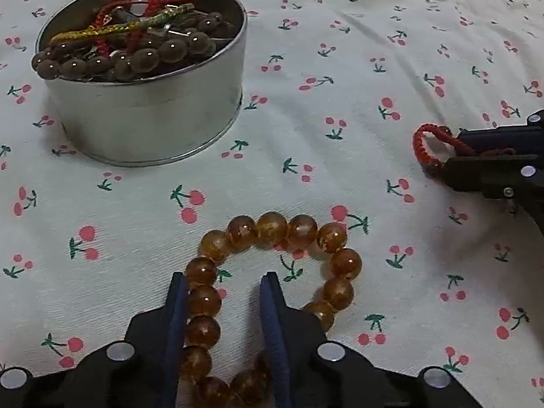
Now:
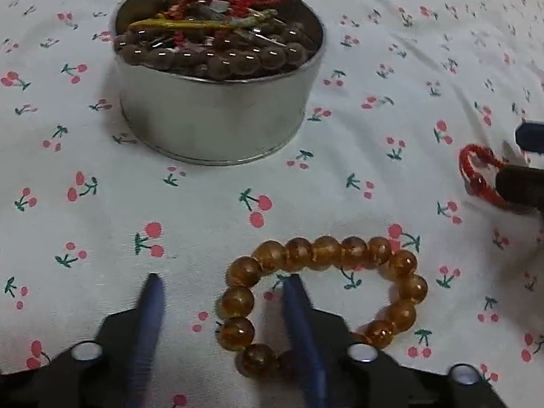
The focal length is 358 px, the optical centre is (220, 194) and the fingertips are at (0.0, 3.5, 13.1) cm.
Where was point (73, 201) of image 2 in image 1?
[19, 215]
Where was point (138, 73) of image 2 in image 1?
[59, 86]
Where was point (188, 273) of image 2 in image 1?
[127, 274]
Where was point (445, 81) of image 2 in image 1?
[392, 55]
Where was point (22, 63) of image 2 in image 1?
out of view
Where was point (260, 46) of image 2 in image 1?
[165, 41]
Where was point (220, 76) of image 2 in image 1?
[126, 76]
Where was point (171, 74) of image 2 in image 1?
[88, 83]
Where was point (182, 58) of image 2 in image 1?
[94, 65]
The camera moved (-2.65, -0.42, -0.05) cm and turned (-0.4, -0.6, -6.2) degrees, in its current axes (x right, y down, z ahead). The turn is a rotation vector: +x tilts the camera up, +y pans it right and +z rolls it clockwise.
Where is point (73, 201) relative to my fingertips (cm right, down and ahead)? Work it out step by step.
Same point in image 1: (19, 215)
Lens distortion: too large to triangulate
Depth ≈ 14.4 cm
Right of the camera ≈ -6.3 cm
Down from the camera ≈ 0.3 cm
Offset = (right, down, depth) − fingertips = (-6.3, 0.3, 14.4) − (0.0, 3.5, 13.1) = (-6.3, -3.2, 1.3) cm
Would closing now pinch that exact spot? no
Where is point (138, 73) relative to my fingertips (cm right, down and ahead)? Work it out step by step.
Same point in image 1: (59, 86)
Lens distortion: too large to triangulate
Depth ≈ 12.7 cm
Right of the camera ≈ -3.1 cm
Down from the camera ≈ -4.6 cm
Offset = (right, down, depth) − fingertips = (-3.1, -4.6, 12.7) − (0.0, 3.5, 13.1) = (-3.1, -8.1, -0.4) cm
Would closing now pinch that exact spot? no
